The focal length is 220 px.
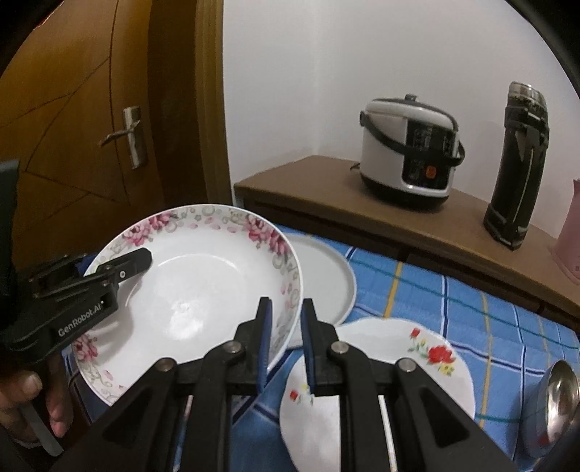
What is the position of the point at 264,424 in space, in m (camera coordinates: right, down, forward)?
(-0.015, 0.145, 0.142)

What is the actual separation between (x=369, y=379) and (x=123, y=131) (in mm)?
545

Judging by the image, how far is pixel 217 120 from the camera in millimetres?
357

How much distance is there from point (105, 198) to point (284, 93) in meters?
0.516

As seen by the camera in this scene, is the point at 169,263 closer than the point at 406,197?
Yes

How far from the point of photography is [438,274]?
0.283 metres

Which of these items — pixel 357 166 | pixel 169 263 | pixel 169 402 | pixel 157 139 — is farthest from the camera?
pixel 357 166

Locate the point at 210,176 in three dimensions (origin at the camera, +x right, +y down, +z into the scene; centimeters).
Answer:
(-13.9, -13.9, 40.1)

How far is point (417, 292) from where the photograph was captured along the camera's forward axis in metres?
0.255

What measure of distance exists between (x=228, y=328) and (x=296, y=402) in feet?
0.267

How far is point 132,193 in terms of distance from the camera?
0.436 m

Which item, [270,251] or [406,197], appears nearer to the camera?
[270,251]

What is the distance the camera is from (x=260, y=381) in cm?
6.6

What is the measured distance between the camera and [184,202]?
469mm

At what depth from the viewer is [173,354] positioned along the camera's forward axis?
4.98 inches

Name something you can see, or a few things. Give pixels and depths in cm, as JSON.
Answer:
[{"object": "blue checked tablecloth", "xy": [452, 301], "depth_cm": 23.3}, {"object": "plain grey plate", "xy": [322, 280], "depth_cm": 29.1}, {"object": "red-flowered plate", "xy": [423, 378], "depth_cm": 5.5}, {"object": "wooden shelf", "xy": [307, 182], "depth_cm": 47.1}]

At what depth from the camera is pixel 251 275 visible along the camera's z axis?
0.171m
